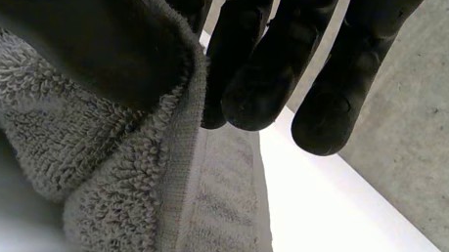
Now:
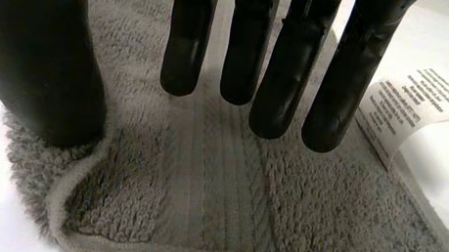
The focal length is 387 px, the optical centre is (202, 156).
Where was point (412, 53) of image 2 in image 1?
[282, 202]
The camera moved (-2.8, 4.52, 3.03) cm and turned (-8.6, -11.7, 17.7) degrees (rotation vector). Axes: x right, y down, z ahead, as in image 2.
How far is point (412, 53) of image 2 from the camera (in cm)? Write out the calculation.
Same point in image 1: (282, 202)
Lens distortion: small
Corrected for the turn = (282, 202) rotated by (8.6, 11.7, -17.7) degrees = (370, 105)
Parallax in y = 105 − 53 = 52 px
Pixels from centre = 105 − 156 = -51 px
Depth = (focal length × move down − pixels from centre × move ahead) ÷ parallax = (387 × 4.52 − (-51) × 3.03) ÷ 52 = (1749.24 − (-154.53)) ÷ 52 = 1903.77 ÷ 52 = 36.6 cm
